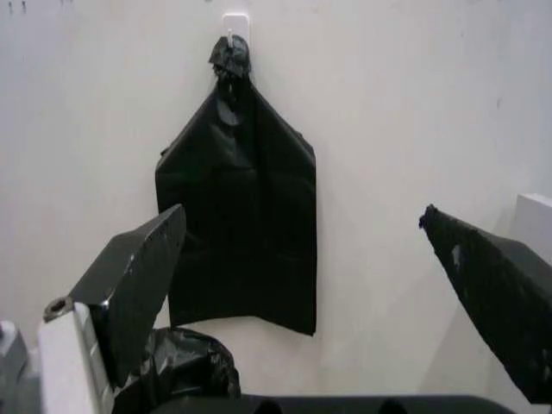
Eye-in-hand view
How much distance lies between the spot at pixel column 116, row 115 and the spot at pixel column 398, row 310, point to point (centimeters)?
63.6 centimeters.
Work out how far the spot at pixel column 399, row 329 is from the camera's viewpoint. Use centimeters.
56.2 centimeters.
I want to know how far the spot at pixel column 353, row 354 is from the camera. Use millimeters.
589 millimeters.
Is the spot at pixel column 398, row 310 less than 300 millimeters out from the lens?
Nope.
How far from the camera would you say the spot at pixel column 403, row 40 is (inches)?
18.2 inches.
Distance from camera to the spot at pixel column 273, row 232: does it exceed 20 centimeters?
Yep.
